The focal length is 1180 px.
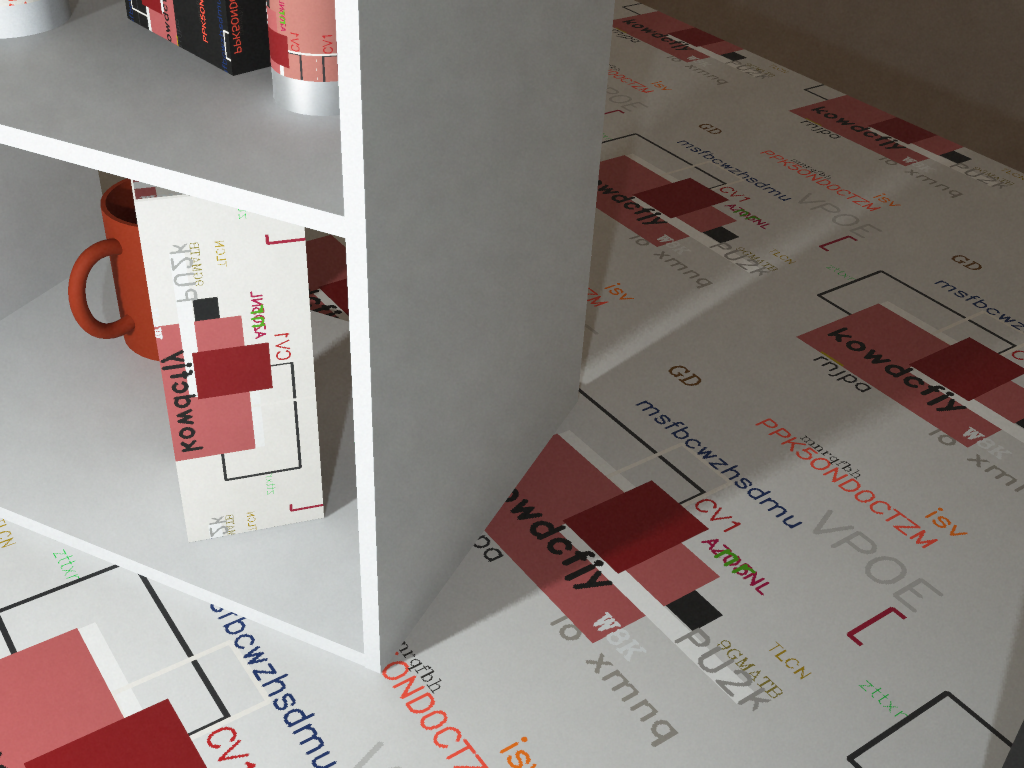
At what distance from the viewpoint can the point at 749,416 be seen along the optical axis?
2.448 feet

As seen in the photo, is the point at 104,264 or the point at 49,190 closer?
the point at 49,190

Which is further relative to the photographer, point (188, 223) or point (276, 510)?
point (276, 510)

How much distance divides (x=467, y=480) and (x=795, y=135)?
0.65 meters

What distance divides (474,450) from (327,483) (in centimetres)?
10.9

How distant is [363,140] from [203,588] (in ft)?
0.93

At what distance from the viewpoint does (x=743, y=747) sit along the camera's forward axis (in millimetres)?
539

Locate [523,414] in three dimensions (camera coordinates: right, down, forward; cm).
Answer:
(0.6, 1.7, 65.6)

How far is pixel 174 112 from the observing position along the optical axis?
497 mm

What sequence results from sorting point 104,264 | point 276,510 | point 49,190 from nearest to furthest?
point 276,510 → point 49,190 → point 104,264

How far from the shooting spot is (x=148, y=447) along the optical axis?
0.68m

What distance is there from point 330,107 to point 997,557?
1.418 feet

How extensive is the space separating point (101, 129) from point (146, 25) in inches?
4.69

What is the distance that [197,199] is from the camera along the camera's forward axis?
51.2 centimetres

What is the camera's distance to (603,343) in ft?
2.65

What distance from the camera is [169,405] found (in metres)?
0.57

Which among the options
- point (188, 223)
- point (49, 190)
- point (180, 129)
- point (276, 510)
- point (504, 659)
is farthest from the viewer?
point (49, 190)

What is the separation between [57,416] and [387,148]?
37.4 centimetres

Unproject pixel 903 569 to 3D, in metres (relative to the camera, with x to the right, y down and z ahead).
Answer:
(0.212, 0.101, 0.639)

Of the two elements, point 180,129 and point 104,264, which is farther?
point 104,264

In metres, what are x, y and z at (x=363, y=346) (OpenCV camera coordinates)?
(-0.058, -0.015, 0.457)

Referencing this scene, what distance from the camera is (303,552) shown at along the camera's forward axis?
61.7cm

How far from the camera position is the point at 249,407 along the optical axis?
582 millimetres
